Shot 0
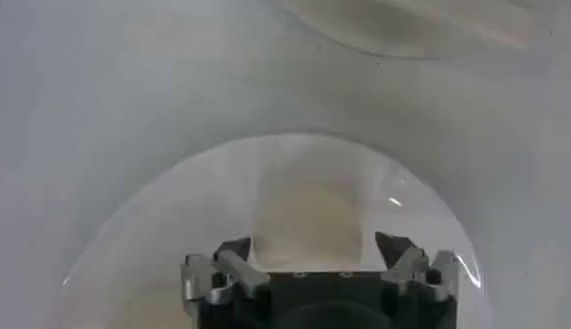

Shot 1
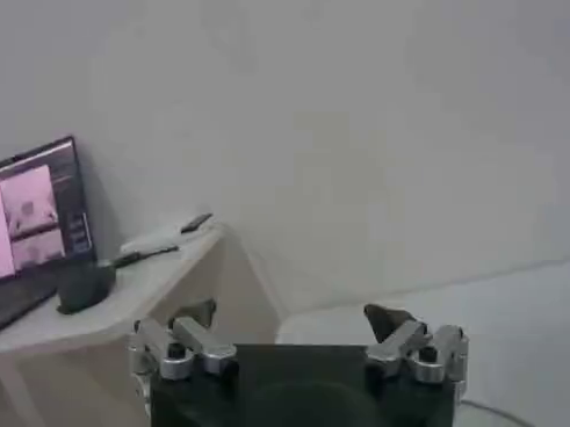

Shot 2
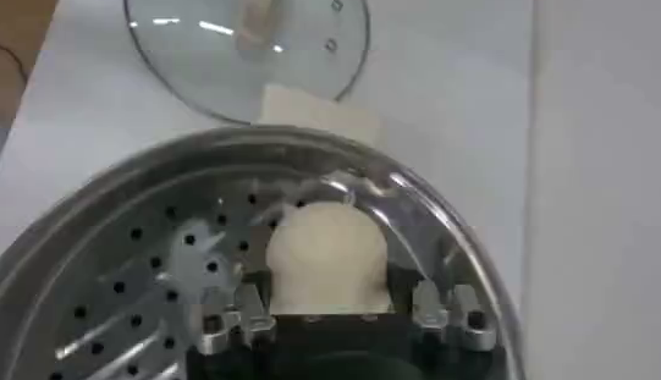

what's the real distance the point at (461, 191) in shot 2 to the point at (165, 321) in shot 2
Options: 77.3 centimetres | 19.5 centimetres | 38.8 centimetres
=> 38.8 centimetres
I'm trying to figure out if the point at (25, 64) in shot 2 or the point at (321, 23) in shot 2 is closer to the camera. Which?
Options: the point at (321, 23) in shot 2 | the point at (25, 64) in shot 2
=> the point at (321, 23) in shot 2
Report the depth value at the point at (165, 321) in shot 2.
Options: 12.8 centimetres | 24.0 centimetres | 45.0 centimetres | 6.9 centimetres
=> 24.0 centimetres
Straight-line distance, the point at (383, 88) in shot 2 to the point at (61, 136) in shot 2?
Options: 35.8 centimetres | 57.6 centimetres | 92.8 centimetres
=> 35.8 centimetres
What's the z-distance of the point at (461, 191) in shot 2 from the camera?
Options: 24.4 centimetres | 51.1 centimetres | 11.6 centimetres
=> 51.1 centimetres
